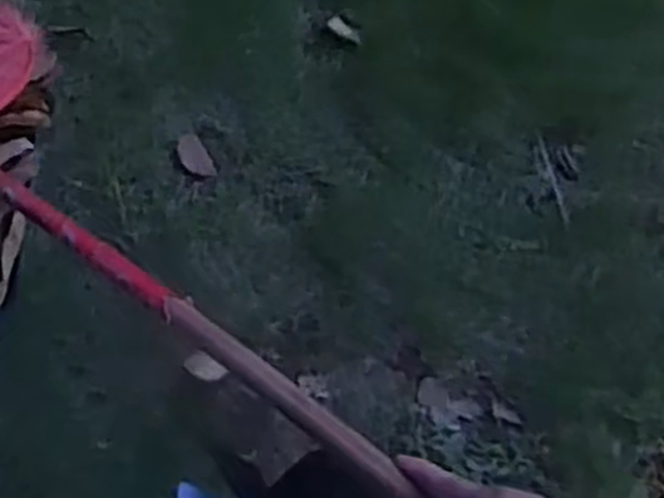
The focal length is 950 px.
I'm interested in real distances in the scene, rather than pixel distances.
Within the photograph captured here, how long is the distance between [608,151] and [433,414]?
49.8cm

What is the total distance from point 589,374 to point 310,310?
411mm

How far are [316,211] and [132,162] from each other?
29.6 centimetres

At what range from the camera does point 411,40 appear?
1.536m

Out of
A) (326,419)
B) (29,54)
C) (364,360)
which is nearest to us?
(326,419)

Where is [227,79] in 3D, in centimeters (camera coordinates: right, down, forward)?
(-16.6, -27.1, 150.0)

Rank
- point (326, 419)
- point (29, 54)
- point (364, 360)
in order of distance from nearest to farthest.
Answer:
point (326, 419)
point (29, 54)
point (364, 360)

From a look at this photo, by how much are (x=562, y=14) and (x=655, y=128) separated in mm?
239

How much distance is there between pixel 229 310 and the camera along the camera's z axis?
1.419m

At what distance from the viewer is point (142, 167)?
4.737 feet

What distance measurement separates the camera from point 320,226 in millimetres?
1478

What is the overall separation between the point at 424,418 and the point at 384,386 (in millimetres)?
70

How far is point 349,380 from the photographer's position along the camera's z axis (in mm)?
1424

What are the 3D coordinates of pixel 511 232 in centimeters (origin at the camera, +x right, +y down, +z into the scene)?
(26.8, -2.8, 150.3)

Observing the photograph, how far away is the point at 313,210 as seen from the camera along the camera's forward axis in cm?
148.0

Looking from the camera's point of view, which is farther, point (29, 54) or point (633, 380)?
point (633, 380)

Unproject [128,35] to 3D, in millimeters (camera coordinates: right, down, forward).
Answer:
(-331, -348, 1505)

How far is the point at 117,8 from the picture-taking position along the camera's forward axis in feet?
4.963

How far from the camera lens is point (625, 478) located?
144.7 cm

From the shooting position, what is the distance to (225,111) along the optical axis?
1.490 metres

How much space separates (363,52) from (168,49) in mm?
314

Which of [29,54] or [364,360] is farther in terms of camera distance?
[364,360]
